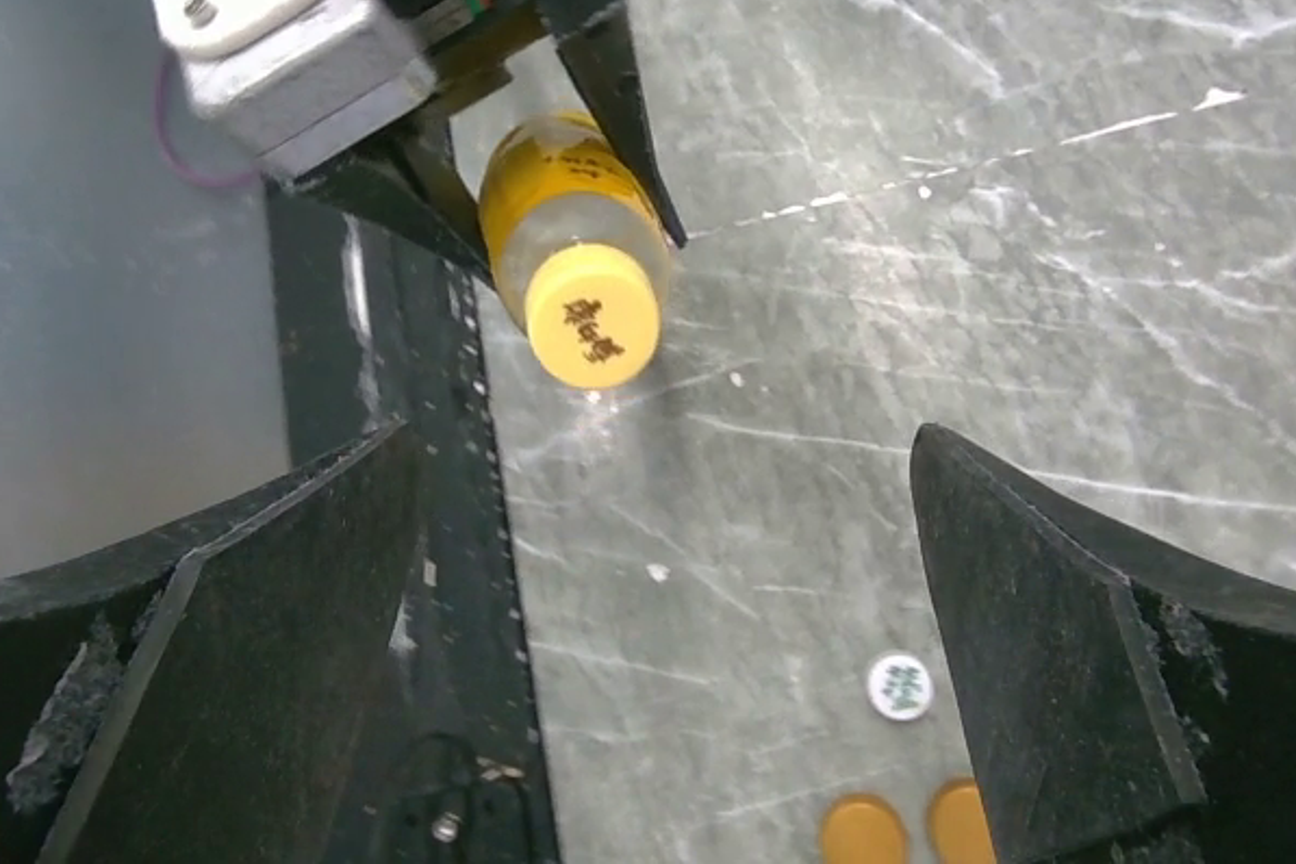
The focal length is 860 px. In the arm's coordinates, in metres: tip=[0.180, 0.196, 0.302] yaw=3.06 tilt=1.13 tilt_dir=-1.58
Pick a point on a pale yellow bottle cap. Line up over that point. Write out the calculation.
Pale yellow bottle cap: at (589, 298)
Where the gripper would land: (770, 517)
Offset right in the image ≈ -0.022 m
Offset up in the image ≈ 0.035 m
Image right, in the arm's axes = (cos(yaw), sin(yaw)) = (cos(3.06), sin(3.06)) = (-0.997, 0.082)
Image up, in the arm's axes = (-sin(yaw), cos(yaw)) = (-0.082, -0.997)
Move = offset right × image right + offset up × image up = -0.022 × (-0.997, 0.082) + 0.035 × (-0.082, -0.997) = (0.019, -0.037) m
Goal = tip + move = (0.180, 0.196) + (0.019, -0.037) = (0.199, 0.159) m
Length of the move = √(0.019² + (-0.037)²) = 0.042 m
Lined up already (within 0.02 m)? 0.042 ≥ 0.02, so no
